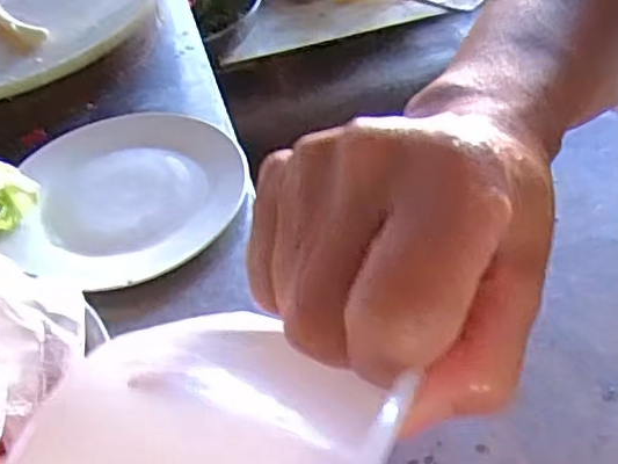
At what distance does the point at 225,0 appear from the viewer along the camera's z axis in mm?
2392

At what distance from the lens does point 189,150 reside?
0.763m

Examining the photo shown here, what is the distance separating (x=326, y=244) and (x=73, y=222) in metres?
0.554

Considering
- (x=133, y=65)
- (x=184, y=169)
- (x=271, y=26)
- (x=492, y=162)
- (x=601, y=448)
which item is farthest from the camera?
(x=271, y=26)

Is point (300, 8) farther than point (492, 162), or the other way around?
point (300, 8)

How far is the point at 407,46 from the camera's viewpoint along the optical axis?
232.7cm

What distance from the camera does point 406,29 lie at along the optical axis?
2301 mm

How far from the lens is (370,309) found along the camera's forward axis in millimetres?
153

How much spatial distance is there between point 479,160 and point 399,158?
18 millimetres

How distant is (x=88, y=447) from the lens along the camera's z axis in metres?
0.146

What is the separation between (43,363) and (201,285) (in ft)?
0.674

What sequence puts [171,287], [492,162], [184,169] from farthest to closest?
1. [184,169]
2. [171,287]
3. [492,162]

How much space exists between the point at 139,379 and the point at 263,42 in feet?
7.004

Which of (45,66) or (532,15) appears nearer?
(532,15)

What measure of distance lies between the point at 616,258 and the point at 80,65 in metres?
1.390

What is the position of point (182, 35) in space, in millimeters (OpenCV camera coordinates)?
(-170, -265, 978)

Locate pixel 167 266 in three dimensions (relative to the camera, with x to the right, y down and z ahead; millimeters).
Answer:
(-123, 30, 628)

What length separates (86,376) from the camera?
156 millimetres

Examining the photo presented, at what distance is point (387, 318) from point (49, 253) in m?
0.568

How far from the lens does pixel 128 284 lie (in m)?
0.618

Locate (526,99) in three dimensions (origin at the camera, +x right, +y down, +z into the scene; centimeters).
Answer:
(6.9, -4.2, 23.6)

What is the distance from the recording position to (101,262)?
0.648m

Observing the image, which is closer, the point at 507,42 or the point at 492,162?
the point at 492,162
